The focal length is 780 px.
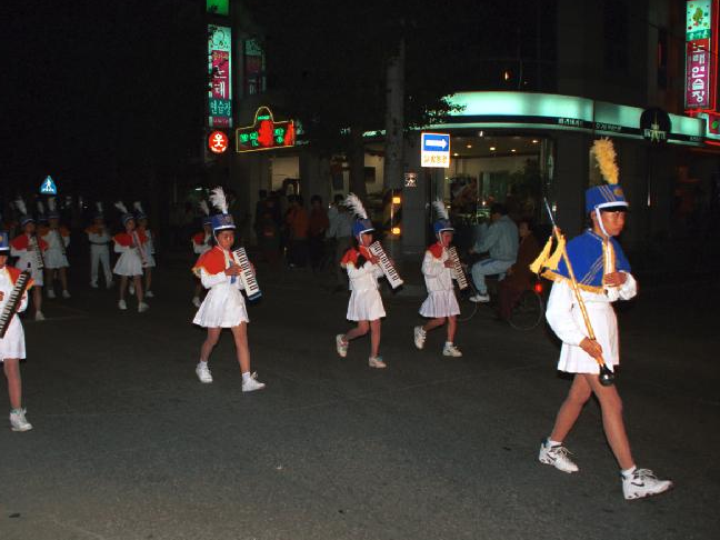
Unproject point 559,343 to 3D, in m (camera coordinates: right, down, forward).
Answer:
(2.36, 0.88, 9.31)

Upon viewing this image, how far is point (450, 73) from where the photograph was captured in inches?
725

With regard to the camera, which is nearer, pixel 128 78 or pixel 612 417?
pixel 612 417

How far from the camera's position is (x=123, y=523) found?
14.8 feet

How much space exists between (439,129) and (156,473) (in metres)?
18.9

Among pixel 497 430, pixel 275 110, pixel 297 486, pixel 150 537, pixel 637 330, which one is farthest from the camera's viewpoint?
pixel 275 110

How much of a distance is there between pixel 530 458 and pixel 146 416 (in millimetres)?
3383

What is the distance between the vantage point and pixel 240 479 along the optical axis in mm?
5275

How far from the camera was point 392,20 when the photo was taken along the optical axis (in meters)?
16.5

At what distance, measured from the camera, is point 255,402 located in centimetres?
739

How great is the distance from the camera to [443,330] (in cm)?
1185

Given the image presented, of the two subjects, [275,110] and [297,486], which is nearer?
[297,486]

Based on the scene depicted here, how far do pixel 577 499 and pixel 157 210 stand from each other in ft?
84.1

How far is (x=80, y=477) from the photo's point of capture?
17.4 ft

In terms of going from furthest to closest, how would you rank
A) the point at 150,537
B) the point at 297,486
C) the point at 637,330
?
1. the point at 637,330
2. the point at 297,486
3. the point at 150,537

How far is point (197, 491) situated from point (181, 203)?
2698 cm

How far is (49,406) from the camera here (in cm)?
724

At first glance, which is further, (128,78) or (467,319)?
(128,78)

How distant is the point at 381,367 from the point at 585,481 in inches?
154

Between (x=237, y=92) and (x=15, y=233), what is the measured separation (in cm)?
1402

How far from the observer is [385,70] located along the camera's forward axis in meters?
17.6

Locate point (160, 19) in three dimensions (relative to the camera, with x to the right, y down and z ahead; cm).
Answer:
(-705, -885, 2726)

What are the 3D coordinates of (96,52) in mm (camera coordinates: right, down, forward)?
(-9359, -7703, 27229)
